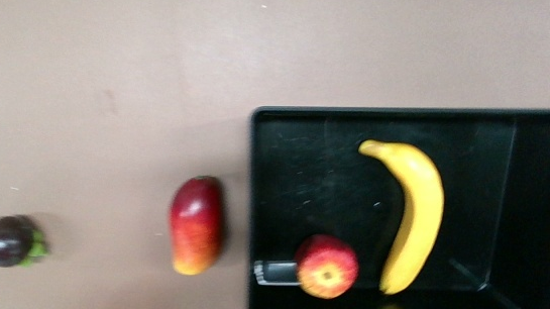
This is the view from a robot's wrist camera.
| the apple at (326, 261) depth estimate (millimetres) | 439 |
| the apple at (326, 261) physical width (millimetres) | 69 |
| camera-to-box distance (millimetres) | 507 |
